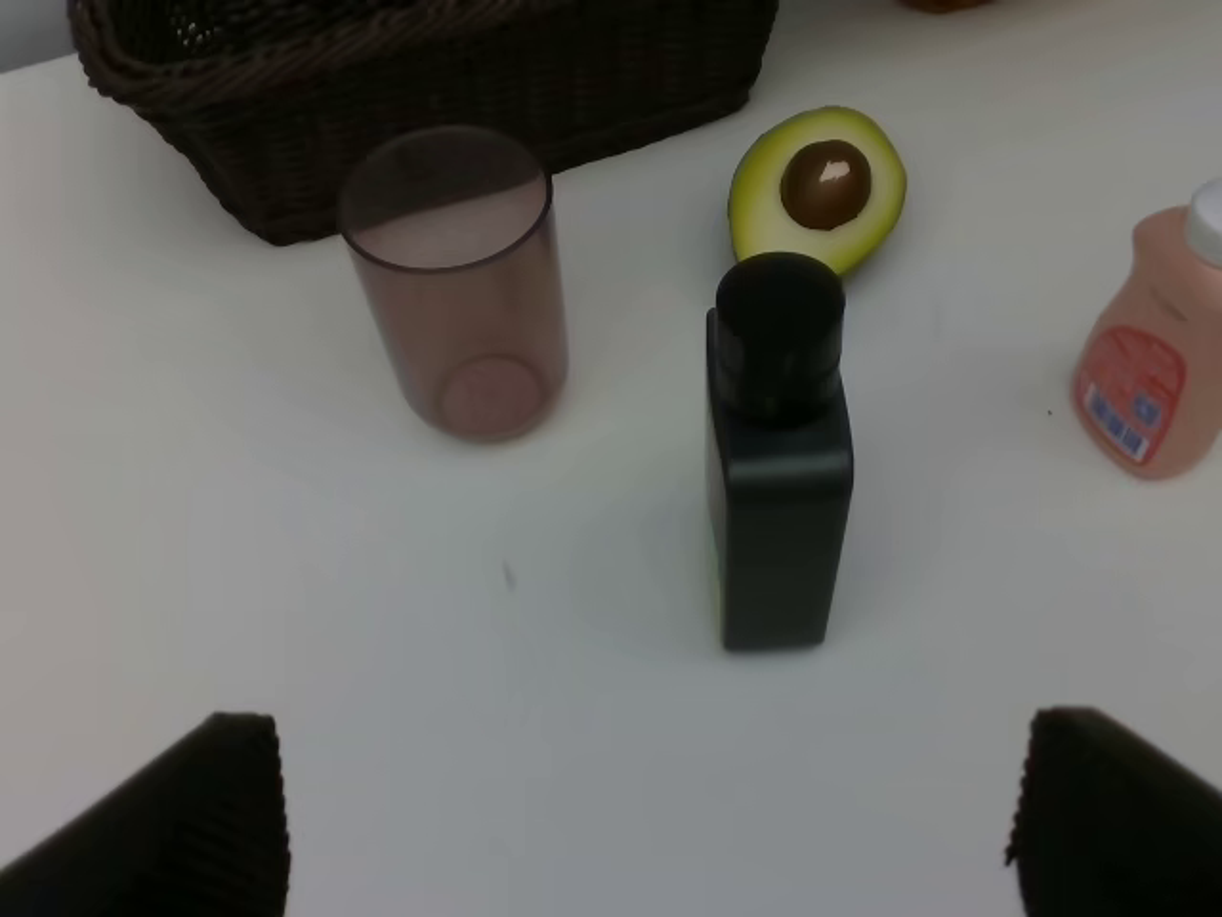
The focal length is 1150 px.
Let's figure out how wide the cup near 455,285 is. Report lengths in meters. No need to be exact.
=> The cup near 455,285: about 0.06 meters.
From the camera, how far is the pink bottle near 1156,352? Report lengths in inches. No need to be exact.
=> The depth is 15 inches.
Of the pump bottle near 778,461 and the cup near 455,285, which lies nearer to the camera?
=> That's the pump bottle.
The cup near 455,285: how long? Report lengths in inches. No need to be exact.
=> My estimate is 4 inches.
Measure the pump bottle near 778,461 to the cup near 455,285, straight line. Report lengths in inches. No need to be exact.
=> Roughly 5 inches.
